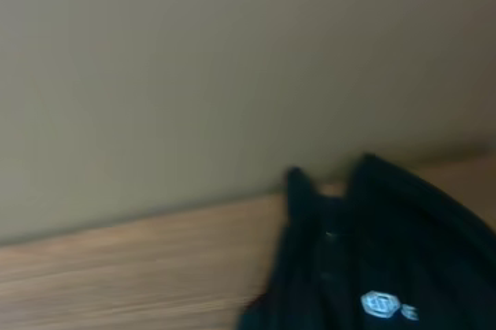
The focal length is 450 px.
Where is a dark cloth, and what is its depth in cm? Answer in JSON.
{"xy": [389, 240], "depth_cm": 38.2}
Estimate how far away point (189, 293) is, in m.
0.375
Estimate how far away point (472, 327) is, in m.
0.326
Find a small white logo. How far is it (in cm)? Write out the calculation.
Pixel: (381, 304)
Opposite edges: (362, 301), (397, 308)
Apparent span = sqrt((397 - 362)**2 + (308 - 301)**2) = 36 px
Physical span ~ 2.7 cm
Depth = focal length * physical span / apparent span = 450 * 2.7 / 36 = 33.8 cm
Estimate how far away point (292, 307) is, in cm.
34.0
